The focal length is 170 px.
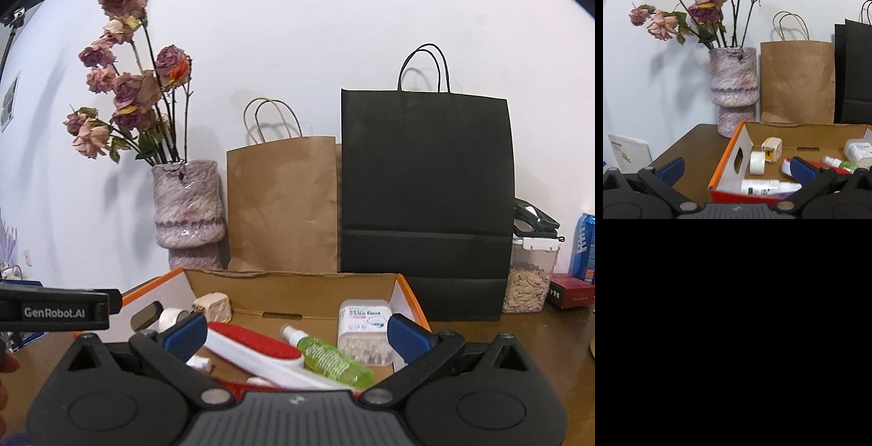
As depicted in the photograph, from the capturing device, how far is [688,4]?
0.479 m

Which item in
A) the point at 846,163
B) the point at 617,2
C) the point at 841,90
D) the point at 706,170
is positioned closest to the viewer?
the point at 846,163

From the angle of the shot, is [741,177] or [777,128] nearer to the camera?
[741,177]

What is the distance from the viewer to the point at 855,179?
70mm

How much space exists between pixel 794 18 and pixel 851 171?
420 millimetres

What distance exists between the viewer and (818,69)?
0.379 m

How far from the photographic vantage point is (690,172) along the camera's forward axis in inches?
12.23

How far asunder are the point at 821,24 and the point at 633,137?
0.972 meters

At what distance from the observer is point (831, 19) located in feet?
1.245

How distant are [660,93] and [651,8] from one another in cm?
34.5

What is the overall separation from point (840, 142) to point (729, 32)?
17.51 inches

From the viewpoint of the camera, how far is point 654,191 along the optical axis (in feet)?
0.215

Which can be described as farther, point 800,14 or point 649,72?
point 649,72

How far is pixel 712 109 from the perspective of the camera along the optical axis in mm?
574

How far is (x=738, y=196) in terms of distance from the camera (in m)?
0.165

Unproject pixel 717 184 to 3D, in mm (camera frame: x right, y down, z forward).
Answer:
(-24, 91, 187)

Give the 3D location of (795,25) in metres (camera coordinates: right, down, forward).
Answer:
(0.167, -0.247, 0.421)

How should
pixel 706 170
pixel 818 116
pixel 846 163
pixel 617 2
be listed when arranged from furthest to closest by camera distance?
pixel 617 2, pixel 818 116, pixel 706 170, pixel 846 163

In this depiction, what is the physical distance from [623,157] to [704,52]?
848mm

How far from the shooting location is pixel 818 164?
26.2 cm

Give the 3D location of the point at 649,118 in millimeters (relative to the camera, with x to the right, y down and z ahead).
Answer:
(-404, 39, 682)

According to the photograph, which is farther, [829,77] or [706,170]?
[829,77]

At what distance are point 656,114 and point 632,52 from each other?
0.998ft
